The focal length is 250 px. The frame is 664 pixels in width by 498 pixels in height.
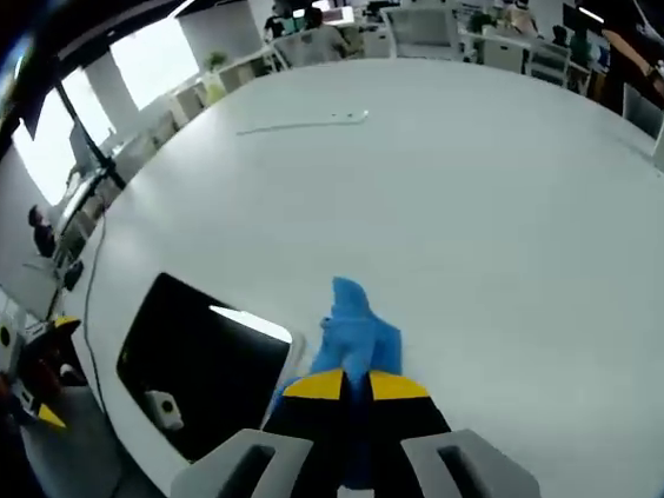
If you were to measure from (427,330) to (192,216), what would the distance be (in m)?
0.346

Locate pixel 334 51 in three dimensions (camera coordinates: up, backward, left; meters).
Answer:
(1.521, -1.460, 0.001)

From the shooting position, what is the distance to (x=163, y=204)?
39.4 cm

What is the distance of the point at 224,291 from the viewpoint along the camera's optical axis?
9.17 inches

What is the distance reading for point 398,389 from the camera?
85mm

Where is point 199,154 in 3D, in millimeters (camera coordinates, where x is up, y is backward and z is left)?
(219, -485, 306)

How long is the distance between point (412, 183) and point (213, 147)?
44.4 cm

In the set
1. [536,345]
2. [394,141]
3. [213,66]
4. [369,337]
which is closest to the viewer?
[369,337]

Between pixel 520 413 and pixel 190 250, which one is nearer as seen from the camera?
pixel 520 413

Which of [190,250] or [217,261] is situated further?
[190,250]

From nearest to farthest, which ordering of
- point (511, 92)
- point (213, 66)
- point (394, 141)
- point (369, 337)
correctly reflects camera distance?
point (369, 337) → point (394, 141) → point (511, 92) → point (213, 66)

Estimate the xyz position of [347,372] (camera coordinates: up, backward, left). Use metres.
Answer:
(-0.055, -0.100, -0.007)

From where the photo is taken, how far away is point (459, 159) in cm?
27.5

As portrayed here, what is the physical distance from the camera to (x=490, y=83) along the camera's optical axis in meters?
0.459

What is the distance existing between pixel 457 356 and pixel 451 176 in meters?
0.203

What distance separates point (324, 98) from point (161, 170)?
452 millimetres

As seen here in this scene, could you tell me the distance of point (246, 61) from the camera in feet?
9.684

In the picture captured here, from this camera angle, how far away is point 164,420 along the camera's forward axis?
0.155 metres

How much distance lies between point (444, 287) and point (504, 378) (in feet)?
0.292

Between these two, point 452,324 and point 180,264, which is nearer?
point 452,324

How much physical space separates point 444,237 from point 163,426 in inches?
13.02

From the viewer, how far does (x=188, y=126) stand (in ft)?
2.385

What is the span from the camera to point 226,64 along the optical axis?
284.7cm
